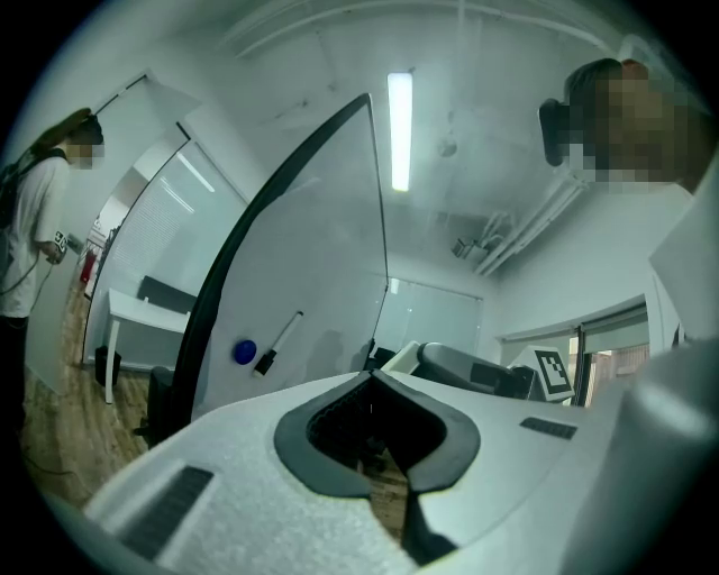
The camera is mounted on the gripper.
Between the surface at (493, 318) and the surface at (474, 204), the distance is 6.2 ft.
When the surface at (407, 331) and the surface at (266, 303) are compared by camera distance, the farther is the surface at (407, 331).
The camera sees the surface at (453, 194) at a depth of 7.6 ft.
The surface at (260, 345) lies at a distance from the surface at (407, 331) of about 8.6 ft.
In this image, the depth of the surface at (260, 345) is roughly 0.6 ft.
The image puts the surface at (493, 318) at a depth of 7.9 ft.
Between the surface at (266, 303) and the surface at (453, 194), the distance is 9.9 ft.
